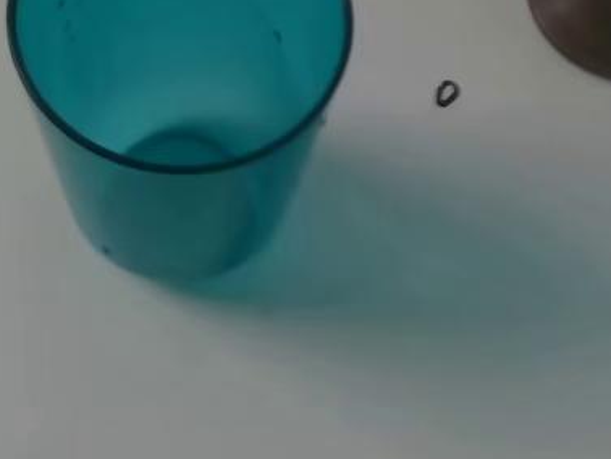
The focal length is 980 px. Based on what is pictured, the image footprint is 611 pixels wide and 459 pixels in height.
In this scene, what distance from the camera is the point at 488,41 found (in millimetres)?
341

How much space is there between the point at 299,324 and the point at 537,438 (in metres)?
0.079

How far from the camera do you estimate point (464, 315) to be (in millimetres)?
310

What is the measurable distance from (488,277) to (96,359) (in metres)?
0.125

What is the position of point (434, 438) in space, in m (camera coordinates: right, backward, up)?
(0.038, -0.295, -0.062)

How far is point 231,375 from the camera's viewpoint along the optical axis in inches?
11.43

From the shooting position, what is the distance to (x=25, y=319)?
28.5 centimetres

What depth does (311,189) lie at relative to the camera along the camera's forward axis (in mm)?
315

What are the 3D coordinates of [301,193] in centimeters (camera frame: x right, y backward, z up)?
(-0.1, -31.4, 1.2)

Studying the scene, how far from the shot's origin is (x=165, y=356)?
289 mm

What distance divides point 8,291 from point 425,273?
0.420 ft

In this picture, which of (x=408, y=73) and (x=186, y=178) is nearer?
(x=186, y=178)

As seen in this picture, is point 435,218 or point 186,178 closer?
point 186,178

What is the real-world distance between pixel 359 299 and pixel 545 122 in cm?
9.0

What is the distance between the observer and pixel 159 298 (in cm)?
29.5

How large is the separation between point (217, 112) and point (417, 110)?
6.9 centimetres

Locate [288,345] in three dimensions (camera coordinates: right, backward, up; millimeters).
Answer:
(-5, -296, -35)

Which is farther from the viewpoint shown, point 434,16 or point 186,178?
point 434,16

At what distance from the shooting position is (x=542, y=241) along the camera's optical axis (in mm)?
323

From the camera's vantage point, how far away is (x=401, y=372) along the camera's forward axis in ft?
0.984

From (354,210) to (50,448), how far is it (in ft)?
0.388
